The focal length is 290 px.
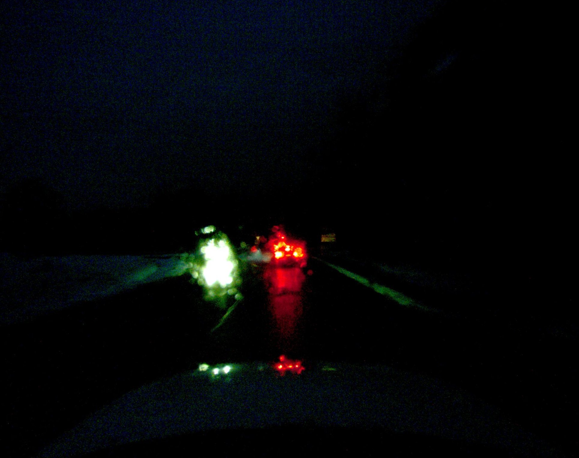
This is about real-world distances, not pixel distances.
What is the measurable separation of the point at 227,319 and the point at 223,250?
30661 mm

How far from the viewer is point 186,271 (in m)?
21.0

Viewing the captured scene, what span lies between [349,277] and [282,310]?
7.41m

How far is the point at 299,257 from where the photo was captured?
2353 centimetres

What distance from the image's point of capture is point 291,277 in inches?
564

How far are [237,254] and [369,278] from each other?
2025 cm

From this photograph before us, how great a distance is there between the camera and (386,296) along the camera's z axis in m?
8.81

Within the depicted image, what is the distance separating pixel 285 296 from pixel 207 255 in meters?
28.6

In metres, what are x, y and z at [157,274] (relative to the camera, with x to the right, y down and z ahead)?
(-9.00, 3.02, 19.59)

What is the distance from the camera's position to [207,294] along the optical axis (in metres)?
9.66

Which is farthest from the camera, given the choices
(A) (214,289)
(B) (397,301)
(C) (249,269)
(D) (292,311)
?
(C) (249,269)

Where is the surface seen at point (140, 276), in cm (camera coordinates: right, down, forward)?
(-967, 305, 1871)

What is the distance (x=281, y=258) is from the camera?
2351cm

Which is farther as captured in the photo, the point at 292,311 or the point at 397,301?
the point at 397,301

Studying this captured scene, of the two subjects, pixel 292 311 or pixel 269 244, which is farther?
pixel 269 244

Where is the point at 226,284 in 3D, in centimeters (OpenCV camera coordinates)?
(-271, 236, 1248)

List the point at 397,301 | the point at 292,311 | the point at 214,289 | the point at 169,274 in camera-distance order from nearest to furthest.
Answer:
the point at 292,311
the point at 397,301
the point at 214,289
the point at 169,274

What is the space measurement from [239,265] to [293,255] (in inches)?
353

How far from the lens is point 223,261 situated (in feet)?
118

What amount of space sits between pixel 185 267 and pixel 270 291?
50.7 ft

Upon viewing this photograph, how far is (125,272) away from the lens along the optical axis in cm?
1767

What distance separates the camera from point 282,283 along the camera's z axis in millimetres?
12300
